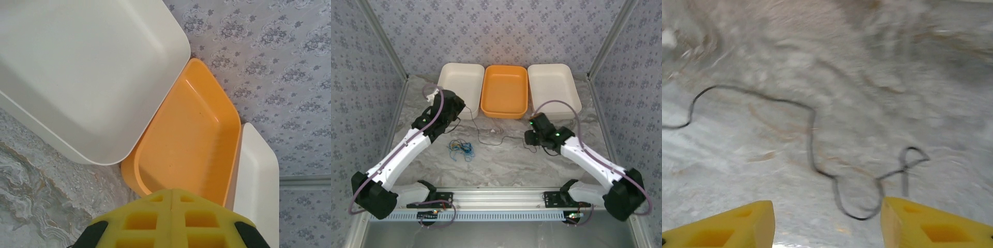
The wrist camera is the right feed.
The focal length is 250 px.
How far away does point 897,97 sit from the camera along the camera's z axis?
21.2cm

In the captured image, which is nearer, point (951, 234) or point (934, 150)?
point (951, 234)

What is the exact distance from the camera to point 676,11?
0.236 m

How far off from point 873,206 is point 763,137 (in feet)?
0.361

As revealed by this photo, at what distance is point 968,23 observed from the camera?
8.29 inches

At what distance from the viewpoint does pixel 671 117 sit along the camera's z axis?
229 mm

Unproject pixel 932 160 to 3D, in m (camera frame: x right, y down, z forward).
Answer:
(0.086, 0.029, 0.206)

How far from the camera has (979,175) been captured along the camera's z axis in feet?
0.664

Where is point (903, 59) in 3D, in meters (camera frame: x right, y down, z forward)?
(0.065, -0.055, 0.214)

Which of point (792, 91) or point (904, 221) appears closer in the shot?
point (904, 221)

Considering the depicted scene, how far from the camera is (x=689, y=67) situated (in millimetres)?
231

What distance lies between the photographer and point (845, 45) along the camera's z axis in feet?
0.718

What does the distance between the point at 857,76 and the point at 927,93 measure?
0.198 feet

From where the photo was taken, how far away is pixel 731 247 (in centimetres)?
6.2

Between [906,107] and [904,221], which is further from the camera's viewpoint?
[906,107]

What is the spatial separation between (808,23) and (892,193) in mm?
164

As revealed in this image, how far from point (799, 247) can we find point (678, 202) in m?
0.116

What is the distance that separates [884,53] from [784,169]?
132 millimetres

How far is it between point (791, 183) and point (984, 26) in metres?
0.211

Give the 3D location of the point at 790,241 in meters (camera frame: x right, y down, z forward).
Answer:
(-0.030, 0.098, 0.212)

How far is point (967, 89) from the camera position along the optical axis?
207mm
